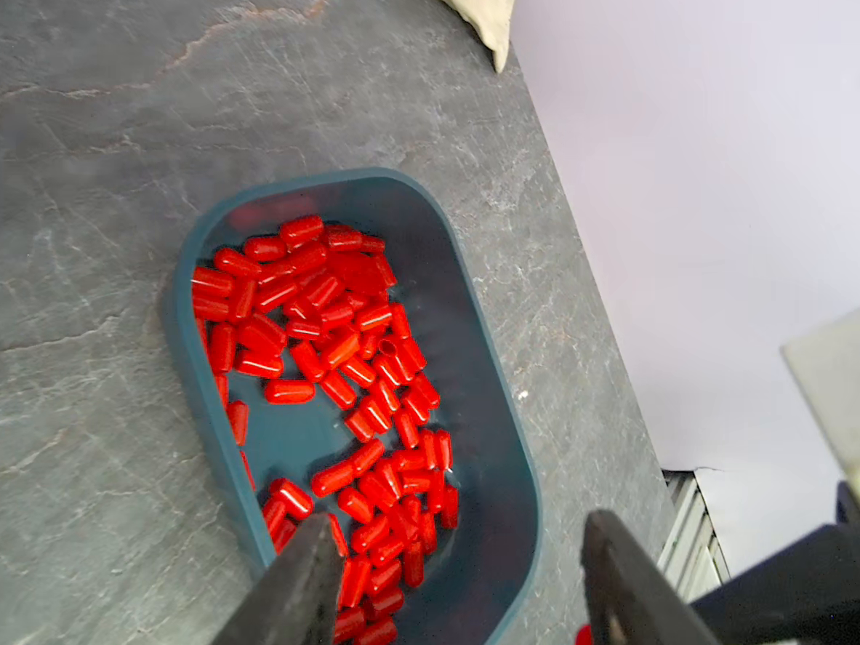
Along where the gripper points, the separation between its tips and the dark blue tray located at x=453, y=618 is 0.101 meters.
The up/down offset of the dark blue tray from the tool axis, in the gripper's own frame, is 0.204 meters down.
The TCP must translate sideways to align with the dark blue tray, by 0.001 meters right.
